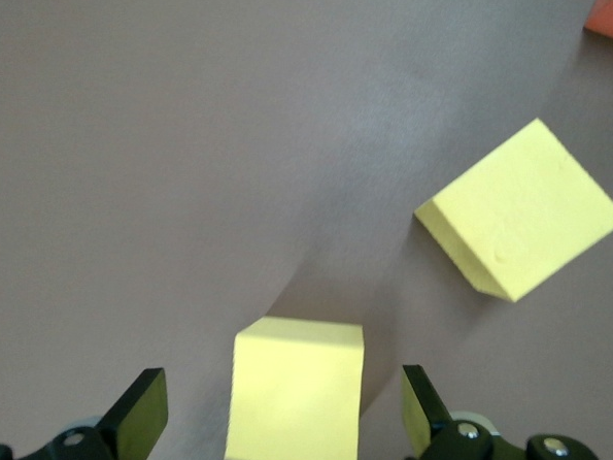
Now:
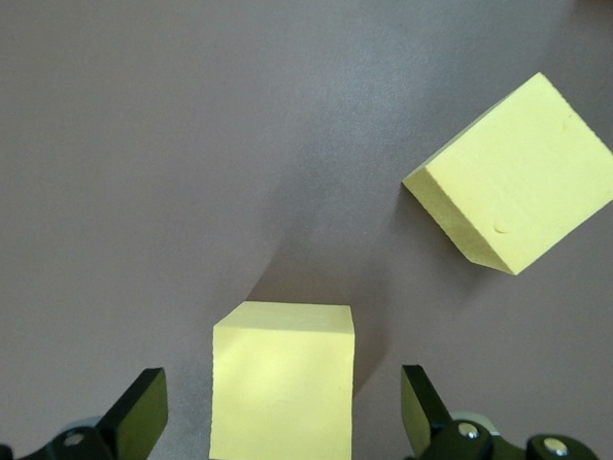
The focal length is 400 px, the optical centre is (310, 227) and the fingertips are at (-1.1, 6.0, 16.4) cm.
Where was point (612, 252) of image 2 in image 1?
out of view
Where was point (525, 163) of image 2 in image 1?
[524, 199]
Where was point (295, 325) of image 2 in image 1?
[310, 337]
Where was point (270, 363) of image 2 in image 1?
[284, 373]
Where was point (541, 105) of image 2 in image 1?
[539, 148]
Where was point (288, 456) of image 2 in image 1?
out of view
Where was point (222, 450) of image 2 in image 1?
[236, 454]
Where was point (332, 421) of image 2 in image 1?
[340, 428]
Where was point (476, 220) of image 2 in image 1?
[478, 248]
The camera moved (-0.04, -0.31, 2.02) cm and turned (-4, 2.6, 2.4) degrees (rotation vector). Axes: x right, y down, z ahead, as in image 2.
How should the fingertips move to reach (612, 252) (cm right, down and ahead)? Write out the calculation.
In image 1: out of view, so can't triangulate
Depth by eye: about 22.0 cm
Right of the camera: about 16.8 cm
Down from the camera: about 1.4 cm
Offset = (right, down, depth) - fingertips = (16.8, 1.4, 22.0) - (-1.1, 6.0, 16.4) = (17.9, -4.6, 5.6) cm
Between the fingers? no
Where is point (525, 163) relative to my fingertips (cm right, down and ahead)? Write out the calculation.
In image 1: (524, 199)
Lens distortion: small
Corrected for the turn = (524, 199) rotated by (4, -2.6, -2.4) degrees = (501, 163)
Disparity in x = 501 - 525 = -24 px
Pixels from centre = 501 - 310 = 191 px
Depth = (focal length * move right - pixels from centre * move ahead) / disparity = (400 * (-0.04) - 191 * 2.02) / (-24) = (-16 - 385.82) / (-24) = -401.82 / (-24) = 16.7 cm
Right of the camera = (x - centre x) * depth / focal length = (525 - 310) * 16.7 / 400 = 9.0 cm
Down from the camera = (y - centre y) * depth / focal length = (163 - 227) * 16.7 / 400 = -2.7 cm
Offset = (right, down, depth) - fingertips = (9.0, -2.7, 16.7) - (-1.1, 6.0, 16.4) = (10.1, -8.7, 0.3) cm
Between the fingers? no
